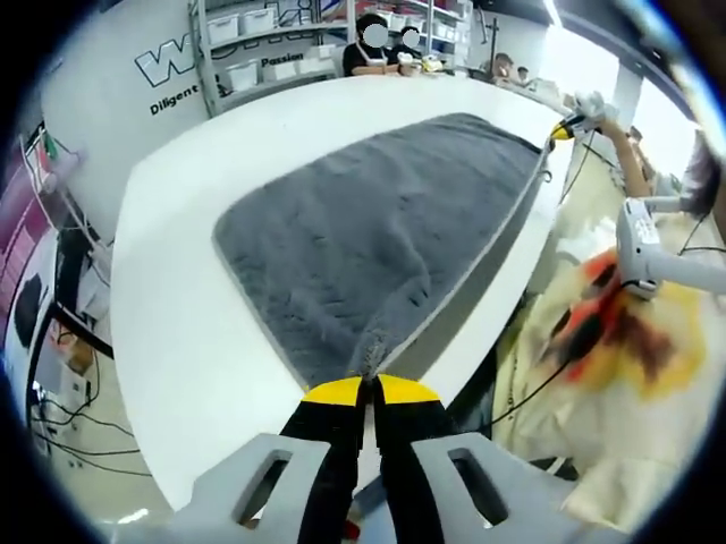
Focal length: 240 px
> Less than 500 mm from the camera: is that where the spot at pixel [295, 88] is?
no
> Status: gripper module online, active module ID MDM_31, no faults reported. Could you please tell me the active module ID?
MDM_31
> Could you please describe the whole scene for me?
A gripper with yellow-tipped jaws is holding one corner of a grey cloth laid over a white table, while a second similar gripper holds another corner on the right. Behind the table there are shelves with white bins, a few people, and a wall with dark lettering. Cables and a patterned cloth in cream, yellow and red can be seen around the sides.
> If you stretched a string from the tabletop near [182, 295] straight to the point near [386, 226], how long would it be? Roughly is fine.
I get 248 mm.
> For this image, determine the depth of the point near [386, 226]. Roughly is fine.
Close to 258 mm.
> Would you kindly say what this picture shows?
It shows a wide-angle view of two grippers handling a grey cloth on a white table in a busy workroom.
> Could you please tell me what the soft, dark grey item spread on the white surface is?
It is a grey cloth that looks like a towel.
